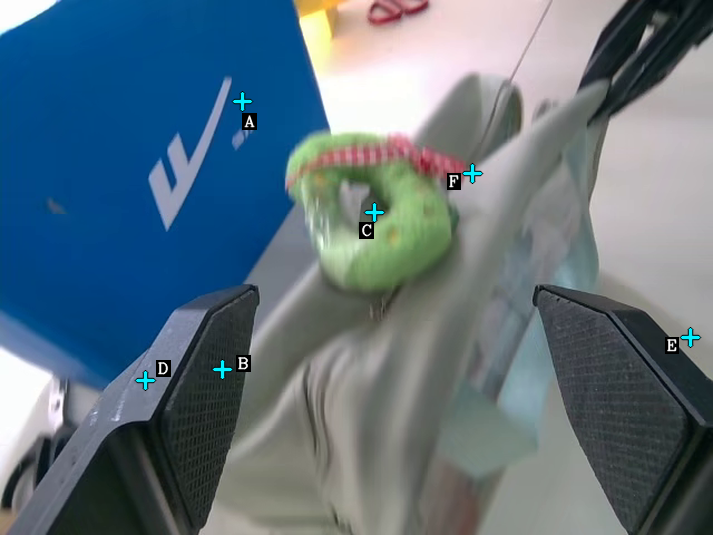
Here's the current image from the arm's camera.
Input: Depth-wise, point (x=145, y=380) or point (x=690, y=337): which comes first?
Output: Point (x=145, y=380).
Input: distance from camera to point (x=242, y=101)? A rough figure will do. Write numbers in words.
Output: Thirty-three centimetres.
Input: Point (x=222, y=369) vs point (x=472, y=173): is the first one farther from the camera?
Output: No.
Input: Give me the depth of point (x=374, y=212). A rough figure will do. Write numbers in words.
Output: Sixteen centimetres.
